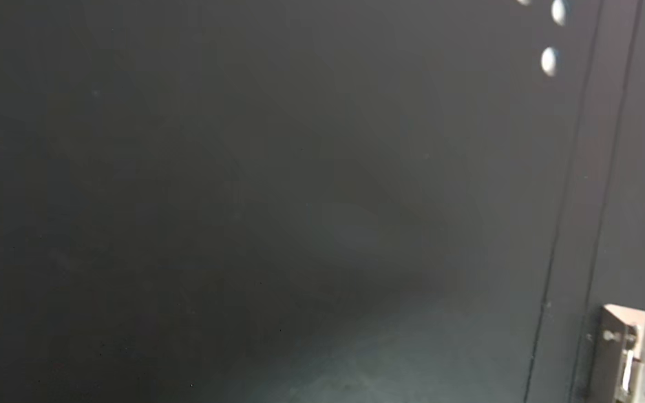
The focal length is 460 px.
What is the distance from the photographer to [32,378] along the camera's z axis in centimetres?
9.5

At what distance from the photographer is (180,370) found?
0.103 m

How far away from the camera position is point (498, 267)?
0.128m

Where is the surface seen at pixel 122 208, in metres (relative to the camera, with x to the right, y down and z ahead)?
(-0.038, 0.001, 0.099)

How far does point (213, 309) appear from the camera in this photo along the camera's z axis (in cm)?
10.5

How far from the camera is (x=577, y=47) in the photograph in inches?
5.28

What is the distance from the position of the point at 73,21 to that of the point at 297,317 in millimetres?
70

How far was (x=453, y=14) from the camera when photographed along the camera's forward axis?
0.395ft

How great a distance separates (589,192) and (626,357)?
5.2 cm

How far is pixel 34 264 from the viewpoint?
0.312 feet

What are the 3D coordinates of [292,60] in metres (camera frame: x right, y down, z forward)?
(-0.006, -0.029, 0.108)

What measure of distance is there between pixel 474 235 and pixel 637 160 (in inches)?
2.81

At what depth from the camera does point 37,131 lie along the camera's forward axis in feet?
0.310

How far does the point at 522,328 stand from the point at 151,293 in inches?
3.96

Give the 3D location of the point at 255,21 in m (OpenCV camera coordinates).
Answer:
(-0.013, -0.036, 0.105)

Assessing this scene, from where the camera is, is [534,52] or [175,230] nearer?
[175,230]

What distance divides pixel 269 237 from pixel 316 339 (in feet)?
0.085

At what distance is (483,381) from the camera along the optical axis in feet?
0.417

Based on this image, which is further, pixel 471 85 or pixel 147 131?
pixel 471 85

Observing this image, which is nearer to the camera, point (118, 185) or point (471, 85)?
point (118, 185)
